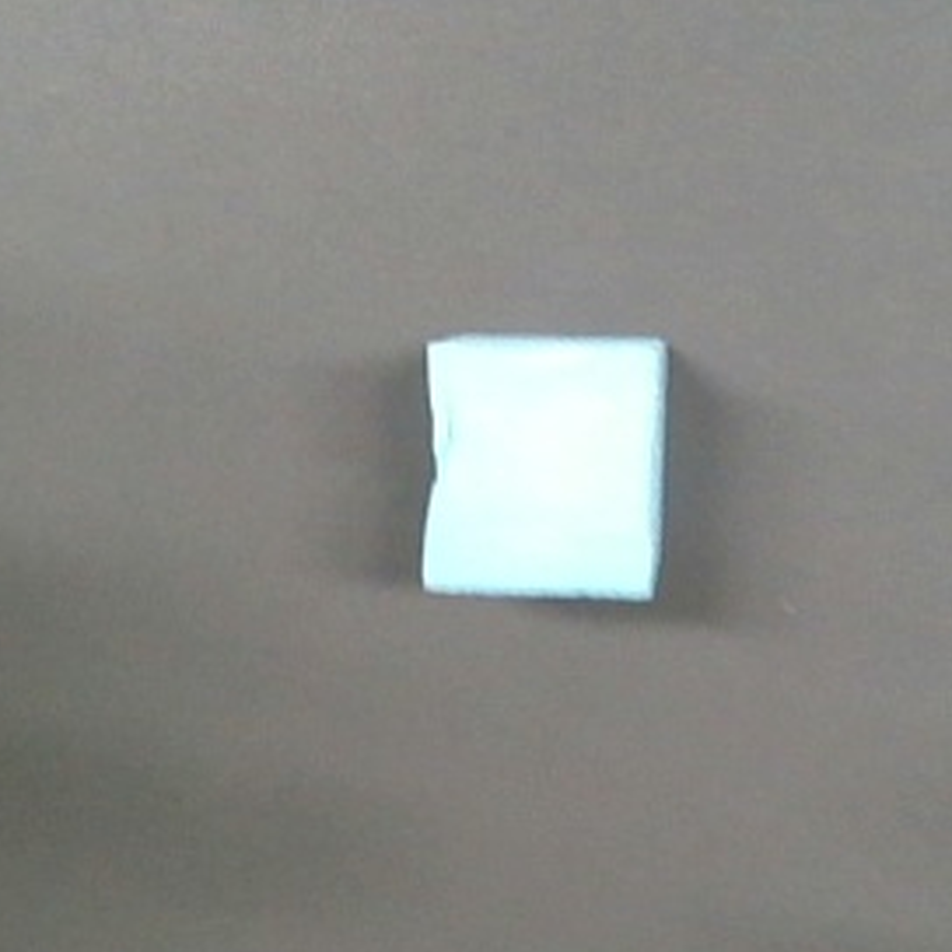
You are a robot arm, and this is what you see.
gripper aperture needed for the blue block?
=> 6.2 centimeters.
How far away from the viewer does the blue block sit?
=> 36.5 centimeters.
